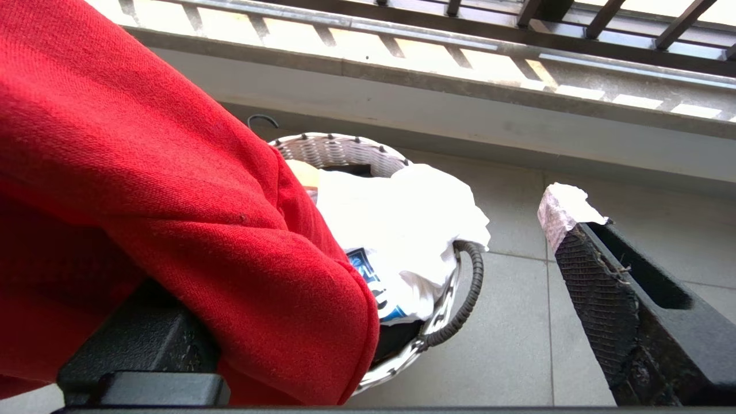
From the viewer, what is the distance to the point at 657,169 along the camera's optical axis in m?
0.894

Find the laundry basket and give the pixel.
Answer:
(467, 306)

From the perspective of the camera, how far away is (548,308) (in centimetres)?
83.3

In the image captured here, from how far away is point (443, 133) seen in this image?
2.908ft

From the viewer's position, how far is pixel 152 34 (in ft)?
2.313

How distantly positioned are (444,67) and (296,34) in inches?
11.45

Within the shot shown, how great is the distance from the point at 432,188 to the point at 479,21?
1.246 ft

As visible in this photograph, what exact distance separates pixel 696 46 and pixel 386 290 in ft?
2.483

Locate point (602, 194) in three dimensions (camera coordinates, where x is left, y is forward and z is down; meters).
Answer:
(-0.601, 0.956, -0.031)

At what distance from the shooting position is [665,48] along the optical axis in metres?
0.686

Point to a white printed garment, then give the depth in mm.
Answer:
(402, 230), 493 mm

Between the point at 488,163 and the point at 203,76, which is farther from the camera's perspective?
the point at 488,163

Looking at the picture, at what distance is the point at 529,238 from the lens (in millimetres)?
896

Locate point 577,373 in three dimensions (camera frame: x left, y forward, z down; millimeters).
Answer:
(-438, 781, 355)

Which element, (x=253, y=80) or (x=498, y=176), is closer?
(x=253, y=80)

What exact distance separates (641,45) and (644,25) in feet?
0.178

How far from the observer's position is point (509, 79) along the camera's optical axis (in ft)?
2.331

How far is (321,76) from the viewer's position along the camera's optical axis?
2.506 ft

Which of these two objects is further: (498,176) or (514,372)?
(498,176)
